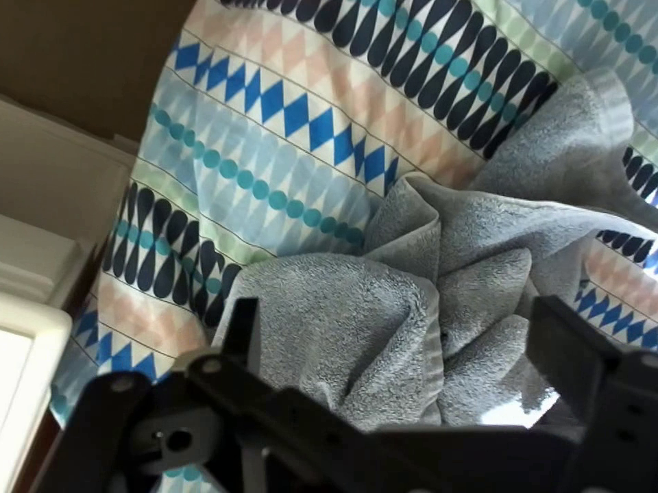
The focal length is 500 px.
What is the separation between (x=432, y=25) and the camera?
17.44 inches

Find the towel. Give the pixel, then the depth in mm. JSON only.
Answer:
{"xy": [340, 322], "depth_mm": 437}

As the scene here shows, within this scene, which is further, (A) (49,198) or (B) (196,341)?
(A) (49,198)

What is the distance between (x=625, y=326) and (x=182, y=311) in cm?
54.8

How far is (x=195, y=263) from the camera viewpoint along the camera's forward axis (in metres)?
0.489

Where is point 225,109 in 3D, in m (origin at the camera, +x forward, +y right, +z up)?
(0.453, -0.095, 0.125)

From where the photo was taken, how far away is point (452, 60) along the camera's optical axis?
0.461m

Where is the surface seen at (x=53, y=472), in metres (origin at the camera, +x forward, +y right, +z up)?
(0.081, -0.046, -0.038)

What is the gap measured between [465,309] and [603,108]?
0.671ft

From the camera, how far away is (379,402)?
43.4cm

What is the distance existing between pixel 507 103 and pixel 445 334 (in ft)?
0.755

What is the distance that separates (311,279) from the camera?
0.444 metres

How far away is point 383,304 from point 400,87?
196 millimetres

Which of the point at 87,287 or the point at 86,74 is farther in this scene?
the point at 86,74

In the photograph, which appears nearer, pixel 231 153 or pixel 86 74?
pixel 231 153

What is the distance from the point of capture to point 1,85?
90.6cm

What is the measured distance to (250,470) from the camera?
96 mm

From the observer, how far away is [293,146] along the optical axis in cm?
43.3
